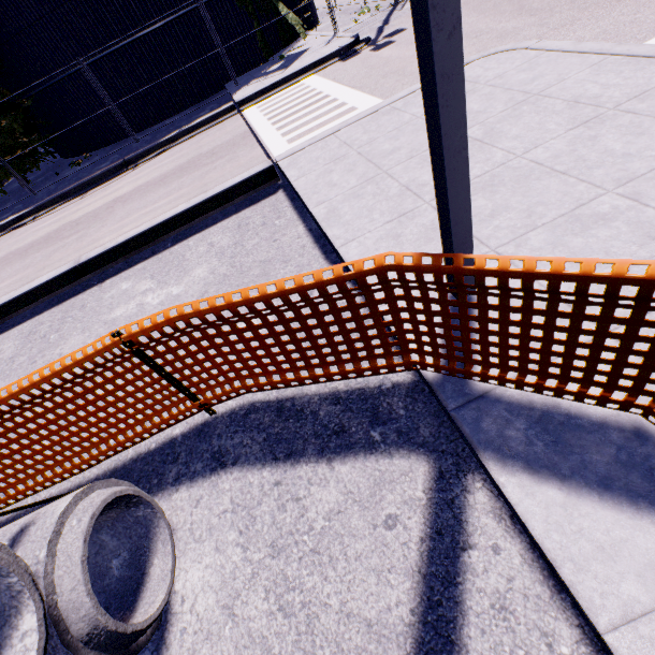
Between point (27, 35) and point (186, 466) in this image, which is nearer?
point (186, 466)

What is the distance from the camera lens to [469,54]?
26.2ft

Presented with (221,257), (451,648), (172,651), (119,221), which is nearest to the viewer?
(451,648)

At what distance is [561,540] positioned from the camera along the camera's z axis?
1.83 metres

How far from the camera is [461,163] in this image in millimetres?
2232

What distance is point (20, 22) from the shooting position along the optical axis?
13575mm

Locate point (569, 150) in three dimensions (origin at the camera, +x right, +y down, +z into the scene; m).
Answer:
(2.78, -2.03, 3.94)

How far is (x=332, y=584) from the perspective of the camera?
2.17 meters

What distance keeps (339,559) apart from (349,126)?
7.25 m

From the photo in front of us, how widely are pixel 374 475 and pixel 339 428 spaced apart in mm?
468

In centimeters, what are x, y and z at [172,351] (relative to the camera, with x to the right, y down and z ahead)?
(-125, 19, 277)

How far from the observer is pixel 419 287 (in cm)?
213

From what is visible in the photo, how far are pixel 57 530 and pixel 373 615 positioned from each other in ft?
6.20

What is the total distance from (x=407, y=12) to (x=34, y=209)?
1633cm

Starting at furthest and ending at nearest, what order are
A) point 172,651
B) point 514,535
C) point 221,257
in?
point 221,257 > point 172,651 > point 514,535

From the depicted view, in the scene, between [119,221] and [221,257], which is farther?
[119,221]

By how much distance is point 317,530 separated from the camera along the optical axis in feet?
7.87

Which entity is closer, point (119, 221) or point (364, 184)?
point (364, 184)

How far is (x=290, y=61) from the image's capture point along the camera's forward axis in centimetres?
1406

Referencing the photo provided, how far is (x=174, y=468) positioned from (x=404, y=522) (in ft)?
6.86

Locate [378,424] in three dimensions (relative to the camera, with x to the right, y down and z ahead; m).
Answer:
(0.40, 0.77, 2.75)

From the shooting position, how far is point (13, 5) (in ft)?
43.3

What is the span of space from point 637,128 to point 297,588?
5.52m
